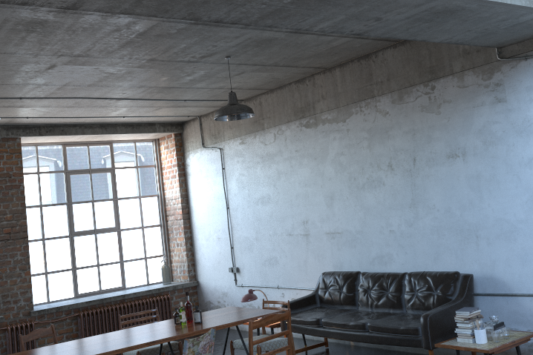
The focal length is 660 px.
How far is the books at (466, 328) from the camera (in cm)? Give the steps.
Edges: (456, 327), (475, 329)
Physical span: about 19.8 cm
Span in the image = sqrt((475 - 456)^2 + (329 - 327)^2) = 19 px
Distance = focal length * physical span / span in the image = 660 * 19.8 / 19 = 687.8 cm
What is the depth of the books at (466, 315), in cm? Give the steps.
Edges: (455, 315), (481, 316)
Physical span: about 26.7 cm
Span in the image = sqrt((481 - 455)^2 + (316 - 315)^2) = 26 px
Distance = focal length * physical span / span in the image = 660 * 26.7 / 26 = 677.8 cm
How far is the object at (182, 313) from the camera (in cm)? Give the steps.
Edges: (180, 302), (184, 327)
Physical span: about 26.4 cm
Span in the image = sqrt((184 - 180)^2 + (327 - 302)^2) = 25 px
Distance = focal length * physical span / span in the image = 660 * 26.4 / 25 = 697.0 cm
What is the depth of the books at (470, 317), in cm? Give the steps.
Edges: (454, 319), (482, 316)
Physical span: about 28.1 cm
Span in the image = sqrt((482 - 454)^2 + (319 - 316)^2) = 28 px
Distance = focal length * physical span / span in the image = 660 * 28.1 / 28 = 662.4 cm
